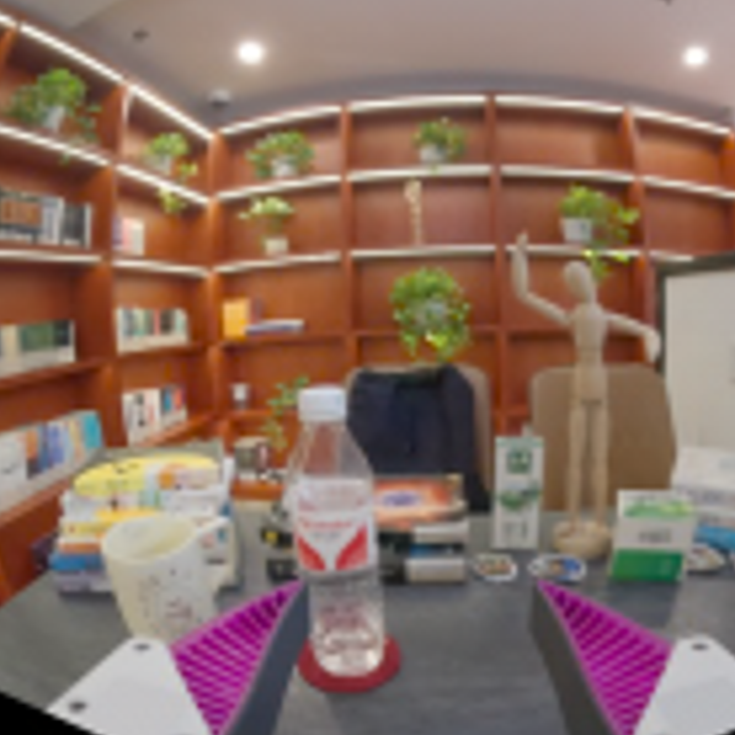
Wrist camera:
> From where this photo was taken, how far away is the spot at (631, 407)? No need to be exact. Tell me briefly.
Close to 1.0 metres.
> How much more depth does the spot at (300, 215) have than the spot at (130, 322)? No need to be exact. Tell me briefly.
Estimated 0.5 metres.
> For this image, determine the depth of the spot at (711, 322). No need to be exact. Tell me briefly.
Roughly 0.9 metres.
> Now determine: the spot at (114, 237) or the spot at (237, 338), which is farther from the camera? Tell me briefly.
Looks like the spot at (237, 338).
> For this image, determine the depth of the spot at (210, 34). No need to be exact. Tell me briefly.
Estimated at 1.7 metres.
